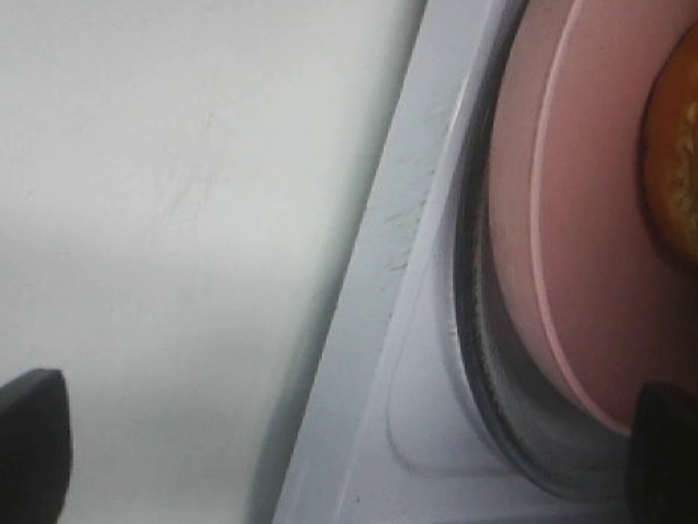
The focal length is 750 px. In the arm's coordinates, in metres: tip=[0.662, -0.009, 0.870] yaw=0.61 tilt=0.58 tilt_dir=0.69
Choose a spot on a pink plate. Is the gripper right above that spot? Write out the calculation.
Pink plate: at (600, 202)
Going straight down, the gripper lands at: (114, 226)
Gap right in the image ≈ 0.152 m
Gap up in the image ≈ -0.003 m
Image right, in the arm's axes = (cos(yaw), sin(yaw)) = (cos(0.61), sin(0.61)) = (0.820, 0.573)
Image up, in the arm's axes = (-sin(yaw), cos(yaw)) = (-0.573, 0.820)
Move = gap right * image right + gap up * image up = 0.152 * (0.820, 0.573) + (-0.003) * (-0.573, 0.820) = (0.126, 0.085) m
Target = tip + move = (0.662, -0.009) + (0.126, 0.085) = (0.788, 0.076) m
Length of the move = sqrt(0.126^2 + 0.085^2) = 0.152 m
Lined up (within 0.02 m)? 0.152 >= 0.02, so no
